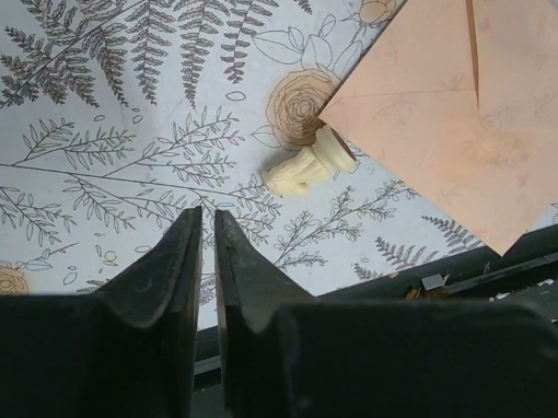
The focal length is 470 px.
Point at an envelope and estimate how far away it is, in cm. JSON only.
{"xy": [479, 101], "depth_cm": 24.0}
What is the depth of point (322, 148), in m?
0.218
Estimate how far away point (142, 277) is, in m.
0.090
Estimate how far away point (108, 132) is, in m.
0.213
